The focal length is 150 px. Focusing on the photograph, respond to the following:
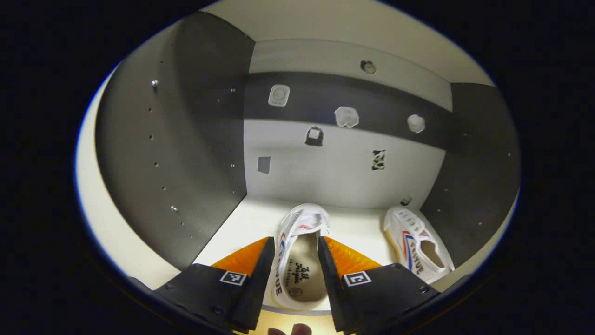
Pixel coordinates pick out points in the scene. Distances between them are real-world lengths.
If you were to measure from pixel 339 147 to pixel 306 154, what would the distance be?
0.068 metres

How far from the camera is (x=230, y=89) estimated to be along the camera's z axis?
0.644ft

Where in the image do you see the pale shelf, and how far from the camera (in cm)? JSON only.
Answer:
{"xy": [241, 228], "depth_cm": 24.6}

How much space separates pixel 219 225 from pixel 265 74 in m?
0.339

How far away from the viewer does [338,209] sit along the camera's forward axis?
33.1cm

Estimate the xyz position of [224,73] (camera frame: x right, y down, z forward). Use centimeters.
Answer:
(-11.2, -16.7, 16.3)

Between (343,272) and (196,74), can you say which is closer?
(343,272)

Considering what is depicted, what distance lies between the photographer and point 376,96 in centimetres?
22.3

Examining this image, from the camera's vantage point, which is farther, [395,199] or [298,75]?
[395,199]

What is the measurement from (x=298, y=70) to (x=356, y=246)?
1.260ft

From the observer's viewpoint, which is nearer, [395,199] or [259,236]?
[259,236]

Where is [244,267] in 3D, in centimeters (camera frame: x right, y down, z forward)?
(-3.8, 8.2, 8.1)

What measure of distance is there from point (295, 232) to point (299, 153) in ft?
0.573

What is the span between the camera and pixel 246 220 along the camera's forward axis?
0.267 m

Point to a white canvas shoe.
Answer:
(301, 265)

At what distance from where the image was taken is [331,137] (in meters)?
0.272

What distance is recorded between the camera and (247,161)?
315 millimetres

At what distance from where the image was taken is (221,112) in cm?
19.5

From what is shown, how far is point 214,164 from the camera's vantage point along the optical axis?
208 millimetres
